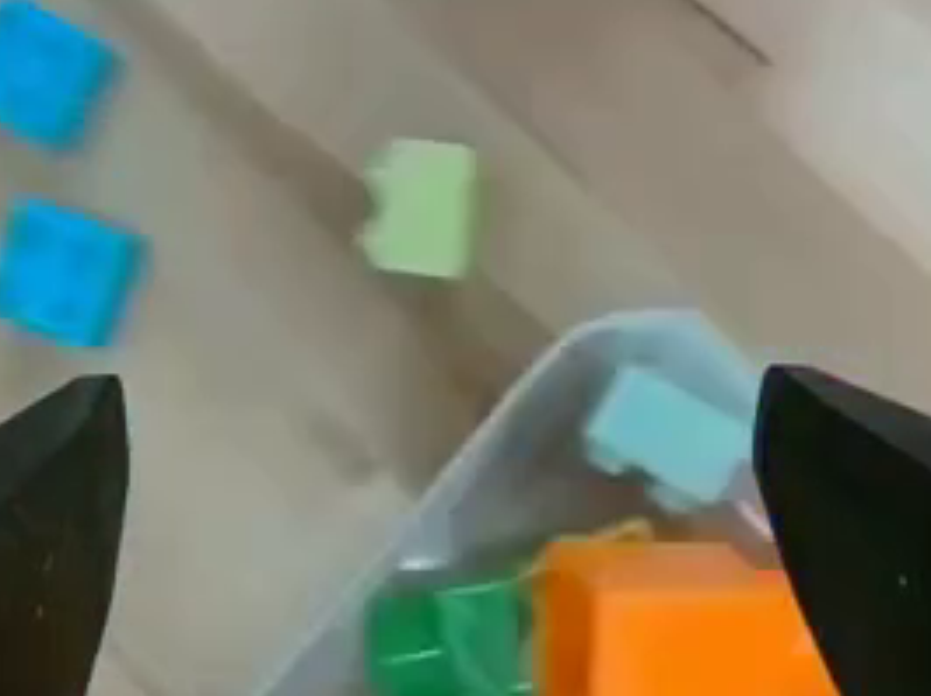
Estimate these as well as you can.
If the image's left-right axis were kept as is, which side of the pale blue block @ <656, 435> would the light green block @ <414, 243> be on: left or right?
left
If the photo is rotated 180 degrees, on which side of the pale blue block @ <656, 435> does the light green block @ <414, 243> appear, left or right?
right
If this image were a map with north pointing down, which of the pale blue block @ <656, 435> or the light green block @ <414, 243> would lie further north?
the pale blue block
